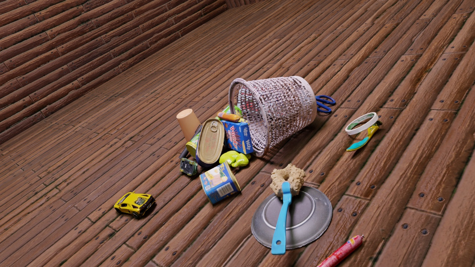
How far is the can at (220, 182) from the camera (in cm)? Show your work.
Edge pixels: (204, 192), (235, 176)
Physical size across the view ≈ 8.9 cm
Apparent size = √((235 − 204)² + (192 − 176)²) = 35 px
Focal length ≈ 340 px
Distance from the camera = focal length × physical size ÷ apparent size = 340 × 8.9 ÷ 35 = 86.5 cm
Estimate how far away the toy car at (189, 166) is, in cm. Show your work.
Edge pixels: (188, 159), (188, 175)
Physical size across the view ≈ 5.0 cm
Apparent size = 175 − 159 = 16 px
Distance from the camera = focal length × physical size ÷ apparent size = 340 × 5.0 ÷ 16 = 106.2 cm
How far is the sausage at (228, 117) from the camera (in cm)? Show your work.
Edge pixels: (217, 114), (239, 119)
Physical size across the view ≈ 6.9 cm
Apparent size = √((239 − 217)² + (119 − 114)²) = 23 px
Distance from the camera = focal length × physical size ÷ apparent size = 340 × 6.9 ÷ 23 = 102.0 cm
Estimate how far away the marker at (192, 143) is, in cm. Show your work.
Edge pixels: (200, 124), (181, 158)
Physical size across the view ≈ 12.8 cm
Apparent size = √((200 − 181)² + (158 − 124)²) = 39 px
Distance from the camera = focal length × physical size ÷ apparent size = 340 × 12.8 ÷ 39 = 111.6 cm
